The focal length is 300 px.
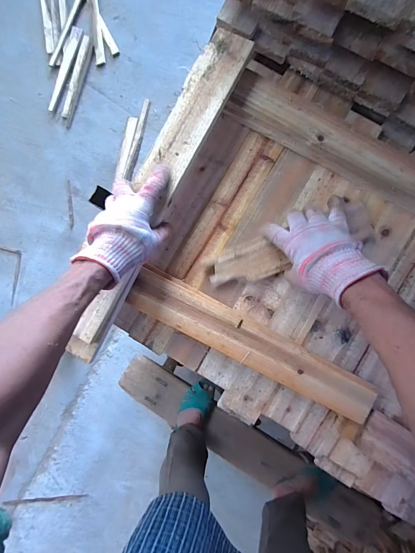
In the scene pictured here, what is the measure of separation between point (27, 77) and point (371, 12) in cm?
195.7

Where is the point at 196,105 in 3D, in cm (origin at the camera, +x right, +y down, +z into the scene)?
(-1.6, -25.0, 43.3)

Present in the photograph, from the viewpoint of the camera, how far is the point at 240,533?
1.391 metres

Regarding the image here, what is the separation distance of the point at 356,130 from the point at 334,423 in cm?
45.9

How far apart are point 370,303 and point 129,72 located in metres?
1.884

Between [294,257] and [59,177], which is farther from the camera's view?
[59,177]

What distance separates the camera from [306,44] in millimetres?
443

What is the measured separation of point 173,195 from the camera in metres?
0.432

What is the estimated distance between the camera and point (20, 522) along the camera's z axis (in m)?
1.577

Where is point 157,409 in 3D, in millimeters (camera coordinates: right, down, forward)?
(-183, 483, 1074)

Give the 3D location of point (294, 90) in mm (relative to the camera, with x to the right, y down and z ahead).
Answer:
(145, -308, 493)

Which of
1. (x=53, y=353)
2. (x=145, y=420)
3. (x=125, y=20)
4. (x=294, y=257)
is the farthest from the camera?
(x=125, y=20)

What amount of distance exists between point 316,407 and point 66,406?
153.5cm

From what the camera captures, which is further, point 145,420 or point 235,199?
point 145,420

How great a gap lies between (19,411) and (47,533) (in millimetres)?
1947

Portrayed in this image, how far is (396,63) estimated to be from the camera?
390 mm

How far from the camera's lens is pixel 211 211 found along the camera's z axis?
1.602ft

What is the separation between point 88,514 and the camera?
153.8 centimetres

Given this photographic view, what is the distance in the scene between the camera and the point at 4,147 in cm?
166.6

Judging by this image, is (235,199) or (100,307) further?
(235,199)

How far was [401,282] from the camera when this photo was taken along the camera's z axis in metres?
0.471

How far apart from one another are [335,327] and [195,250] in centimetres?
25.6

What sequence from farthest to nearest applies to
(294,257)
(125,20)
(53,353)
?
1. (125,20)
2. (294,257)
3. (53,353)
